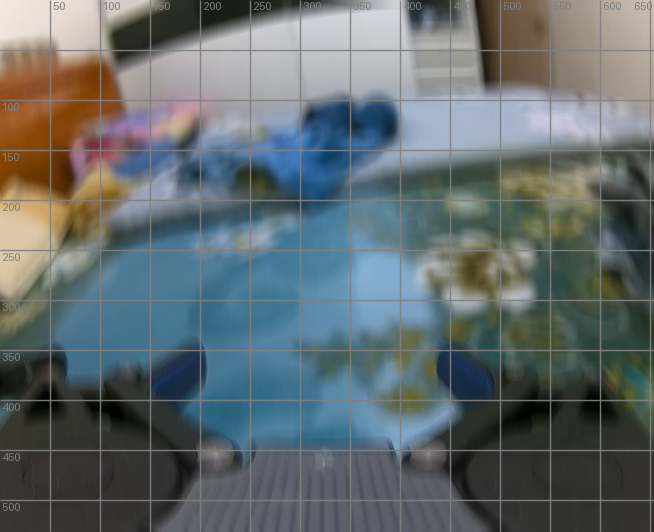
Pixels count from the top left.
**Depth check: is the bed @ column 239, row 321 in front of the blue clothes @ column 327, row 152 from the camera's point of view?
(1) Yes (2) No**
1

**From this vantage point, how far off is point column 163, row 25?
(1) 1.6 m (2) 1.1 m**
1

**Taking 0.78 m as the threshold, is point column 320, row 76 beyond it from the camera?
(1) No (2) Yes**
2

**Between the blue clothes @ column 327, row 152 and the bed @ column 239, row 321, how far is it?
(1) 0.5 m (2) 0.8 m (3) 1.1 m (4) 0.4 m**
4

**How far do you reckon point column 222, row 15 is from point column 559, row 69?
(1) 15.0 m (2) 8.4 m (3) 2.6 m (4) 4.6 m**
3

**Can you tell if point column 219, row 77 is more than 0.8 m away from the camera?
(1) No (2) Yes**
2

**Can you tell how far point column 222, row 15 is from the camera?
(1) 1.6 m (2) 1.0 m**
1

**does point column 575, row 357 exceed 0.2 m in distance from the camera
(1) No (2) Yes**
2

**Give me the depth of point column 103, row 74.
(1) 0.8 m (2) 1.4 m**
2

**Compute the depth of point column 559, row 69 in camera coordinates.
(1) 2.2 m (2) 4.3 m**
1

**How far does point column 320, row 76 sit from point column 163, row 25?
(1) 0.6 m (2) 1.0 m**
2

